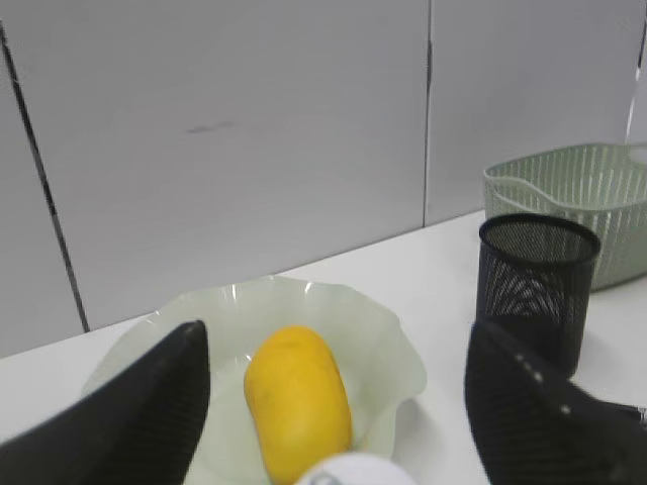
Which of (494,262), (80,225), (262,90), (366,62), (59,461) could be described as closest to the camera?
(59,461)

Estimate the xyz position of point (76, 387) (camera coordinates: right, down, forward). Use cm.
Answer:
(-19.0, 12.6, 38.6)

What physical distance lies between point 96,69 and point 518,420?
15.67 inches

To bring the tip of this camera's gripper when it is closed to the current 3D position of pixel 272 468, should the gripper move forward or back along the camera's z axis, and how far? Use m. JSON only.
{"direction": "forward", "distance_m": 0.157}

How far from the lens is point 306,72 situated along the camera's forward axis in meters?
0.48

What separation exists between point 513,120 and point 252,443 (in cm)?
51.5

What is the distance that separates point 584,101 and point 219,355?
0.62m

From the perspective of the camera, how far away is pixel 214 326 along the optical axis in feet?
1.29

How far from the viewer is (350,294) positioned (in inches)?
15.44

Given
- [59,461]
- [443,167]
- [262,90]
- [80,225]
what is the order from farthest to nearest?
[443,167] → [262,90] → [80,225] → [59,461]

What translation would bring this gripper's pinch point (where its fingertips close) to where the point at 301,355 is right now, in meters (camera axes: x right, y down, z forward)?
(-0.016, 0.048, 0.198)

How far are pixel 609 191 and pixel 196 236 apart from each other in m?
0.49

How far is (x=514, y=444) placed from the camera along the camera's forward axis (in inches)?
3.62

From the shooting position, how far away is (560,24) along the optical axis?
634 millimetres

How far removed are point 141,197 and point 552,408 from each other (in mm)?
414

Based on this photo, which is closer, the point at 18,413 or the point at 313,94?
the point at 18,413

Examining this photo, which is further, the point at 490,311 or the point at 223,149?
the point at 223,149

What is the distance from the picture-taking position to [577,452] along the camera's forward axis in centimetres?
7.0

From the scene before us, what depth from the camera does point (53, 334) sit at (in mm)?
439

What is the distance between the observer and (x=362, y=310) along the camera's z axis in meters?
0.38

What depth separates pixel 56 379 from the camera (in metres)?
0.40

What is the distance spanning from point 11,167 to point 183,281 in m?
0.17

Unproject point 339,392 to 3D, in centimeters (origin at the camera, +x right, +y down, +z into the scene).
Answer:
(1.0, 10.3, 30.5)

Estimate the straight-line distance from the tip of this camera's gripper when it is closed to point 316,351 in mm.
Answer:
212

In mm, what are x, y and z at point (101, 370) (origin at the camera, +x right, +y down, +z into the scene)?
(-141, 93, 319)

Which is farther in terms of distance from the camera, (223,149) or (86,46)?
(223,149)

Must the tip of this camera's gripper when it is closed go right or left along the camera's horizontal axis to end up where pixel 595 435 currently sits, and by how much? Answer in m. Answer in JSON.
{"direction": "right", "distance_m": 0.037}
